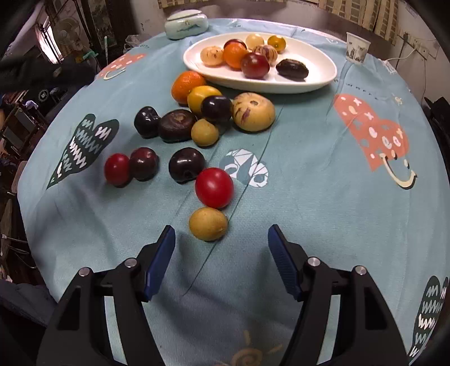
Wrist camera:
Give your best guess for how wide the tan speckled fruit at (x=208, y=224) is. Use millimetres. 27 millimetres
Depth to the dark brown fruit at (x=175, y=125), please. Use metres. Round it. 0.16 metres
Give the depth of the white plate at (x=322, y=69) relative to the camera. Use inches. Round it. 8 inches
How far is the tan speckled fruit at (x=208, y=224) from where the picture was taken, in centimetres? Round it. 12 centimetres
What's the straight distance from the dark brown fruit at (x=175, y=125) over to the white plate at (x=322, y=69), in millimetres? 255 millimetres
